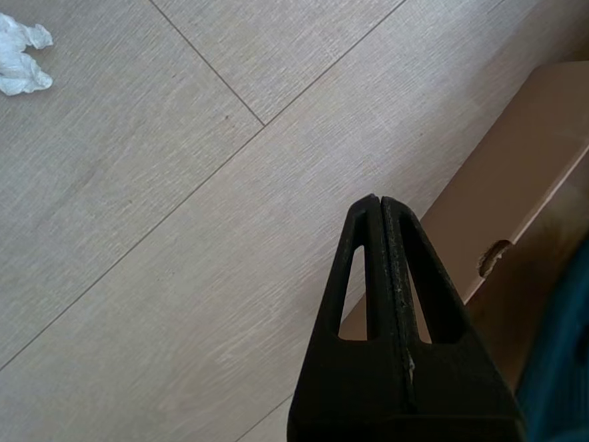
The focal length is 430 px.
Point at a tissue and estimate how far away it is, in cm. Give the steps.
Position in the image: (2, 39)
Opposite edges: (11, 17), (18, 93)
Apparent size = sqrt((18 - 11)^2 + (93 - 17)^2) = 76 px
Actual size: about 5.4 cm
Depth = focal length * actual size / apparent size = 430 * 5.4 / 76 = 30.6 cm
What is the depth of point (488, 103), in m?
0.39
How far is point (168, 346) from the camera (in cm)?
42.4
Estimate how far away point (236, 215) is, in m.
0.39
